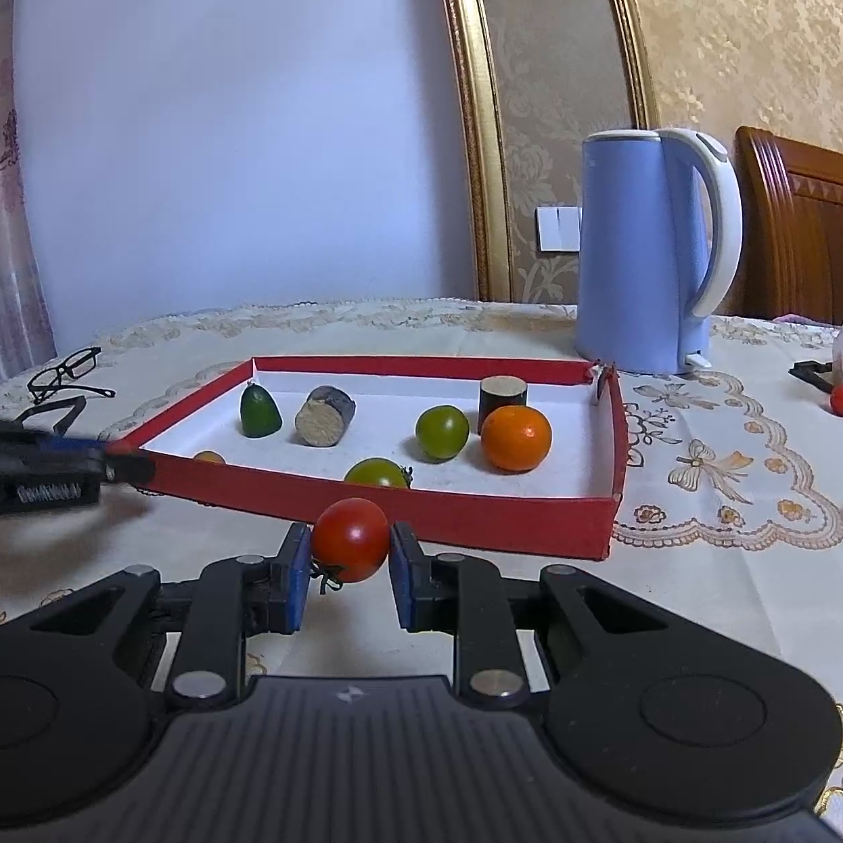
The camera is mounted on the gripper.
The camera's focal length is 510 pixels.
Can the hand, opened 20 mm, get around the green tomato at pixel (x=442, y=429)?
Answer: No
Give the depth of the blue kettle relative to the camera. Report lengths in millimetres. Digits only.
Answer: 389
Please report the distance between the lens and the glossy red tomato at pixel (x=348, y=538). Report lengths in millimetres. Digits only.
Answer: 132
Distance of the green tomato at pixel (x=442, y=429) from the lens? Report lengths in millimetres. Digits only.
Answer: 313
